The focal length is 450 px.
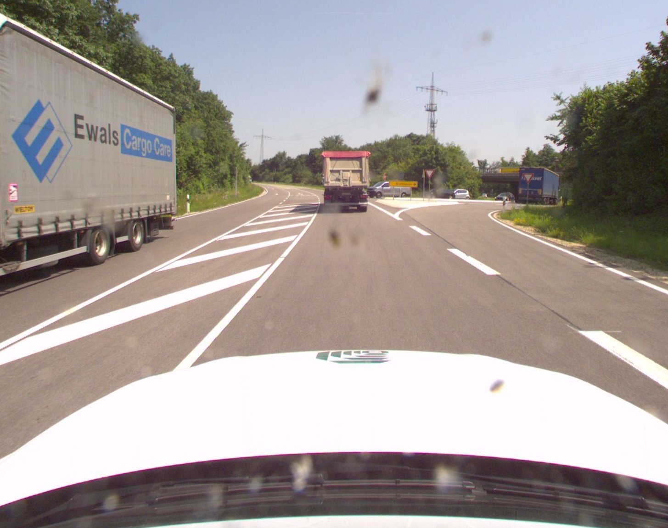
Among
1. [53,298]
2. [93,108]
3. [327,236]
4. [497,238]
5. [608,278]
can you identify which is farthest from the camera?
[327,236]

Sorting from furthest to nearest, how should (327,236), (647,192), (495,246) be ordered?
1. (647,192)
2. (327,236)
3. (495,246)

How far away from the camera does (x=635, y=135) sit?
17.0 m

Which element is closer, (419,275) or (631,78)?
(419,275)

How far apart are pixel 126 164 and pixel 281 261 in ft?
14.5

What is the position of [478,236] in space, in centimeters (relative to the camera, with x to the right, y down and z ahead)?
(430, -85, 1321)

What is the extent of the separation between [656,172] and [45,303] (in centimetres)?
1845

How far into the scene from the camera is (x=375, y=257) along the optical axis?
9.37m

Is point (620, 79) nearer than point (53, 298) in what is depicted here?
No

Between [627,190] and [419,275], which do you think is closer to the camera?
[419,275]

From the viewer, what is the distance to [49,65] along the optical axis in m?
6.95

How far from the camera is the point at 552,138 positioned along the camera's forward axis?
27.0 metres

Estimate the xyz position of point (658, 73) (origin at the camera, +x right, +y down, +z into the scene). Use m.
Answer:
(11.57, -6.65, 14.61)

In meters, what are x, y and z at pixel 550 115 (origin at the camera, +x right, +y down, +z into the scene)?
(15.15, -10.18, 29.48)

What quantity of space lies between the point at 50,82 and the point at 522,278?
27.2 ft

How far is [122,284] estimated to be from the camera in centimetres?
715

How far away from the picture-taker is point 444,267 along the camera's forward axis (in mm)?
8263

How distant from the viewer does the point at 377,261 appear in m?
8.89

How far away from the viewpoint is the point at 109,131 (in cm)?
911

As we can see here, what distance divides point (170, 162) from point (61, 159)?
220 inches

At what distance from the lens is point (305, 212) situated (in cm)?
2530

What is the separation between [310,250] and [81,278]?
4565mm

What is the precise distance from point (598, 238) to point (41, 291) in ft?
41.4
